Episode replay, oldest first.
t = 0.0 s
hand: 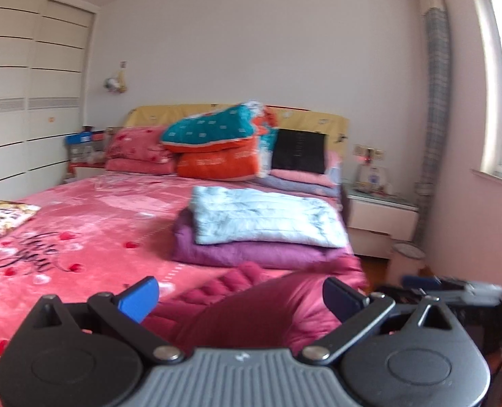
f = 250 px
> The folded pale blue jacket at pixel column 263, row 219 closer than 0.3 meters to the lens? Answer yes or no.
no
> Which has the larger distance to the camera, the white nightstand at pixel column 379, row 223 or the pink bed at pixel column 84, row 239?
white nightstand
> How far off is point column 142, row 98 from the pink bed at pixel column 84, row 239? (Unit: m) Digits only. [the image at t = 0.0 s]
1.84
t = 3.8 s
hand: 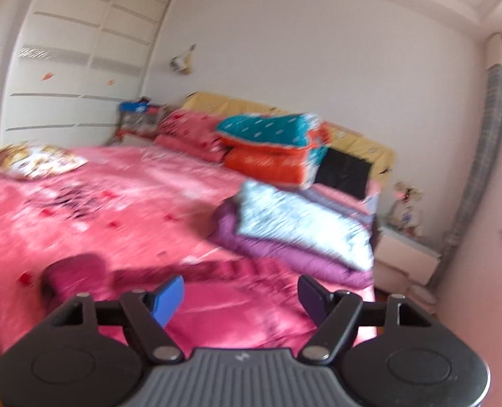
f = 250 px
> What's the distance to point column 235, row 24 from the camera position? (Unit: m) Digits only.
2.00
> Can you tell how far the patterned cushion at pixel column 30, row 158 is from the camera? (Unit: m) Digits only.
0.59
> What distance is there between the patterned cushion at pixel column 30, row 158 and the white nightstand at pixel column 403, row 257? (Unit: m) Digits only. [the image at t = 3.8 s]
1.98
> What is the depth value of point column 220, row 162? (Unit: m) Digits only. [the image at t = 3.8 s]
1.70
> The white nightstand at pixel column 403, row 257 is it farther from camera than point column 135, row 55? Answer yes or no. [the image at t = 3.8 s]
no
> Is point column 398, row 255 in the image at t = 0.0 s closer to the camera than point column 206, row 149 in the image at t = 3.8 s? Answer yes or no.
yes
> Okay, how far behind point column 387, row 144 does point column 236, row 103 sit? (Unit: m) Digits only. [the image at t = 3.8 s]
0.35
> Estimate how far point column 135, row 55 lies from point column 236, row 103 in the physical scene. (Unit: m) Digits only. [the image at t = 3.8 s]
1.30
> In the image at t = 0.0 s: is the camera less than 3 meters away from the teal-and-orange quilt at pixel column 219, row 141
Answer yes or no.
yes
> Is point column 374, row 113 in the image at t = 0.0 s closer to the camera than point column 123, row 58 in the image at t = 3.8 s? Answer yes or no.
yes
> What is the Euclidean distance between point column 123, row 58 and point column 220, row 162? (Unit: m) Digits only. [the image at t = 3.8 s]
1.67
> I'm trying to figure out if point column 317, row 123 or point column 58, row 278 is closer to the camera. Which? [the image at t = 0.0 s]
point column 58, row 278
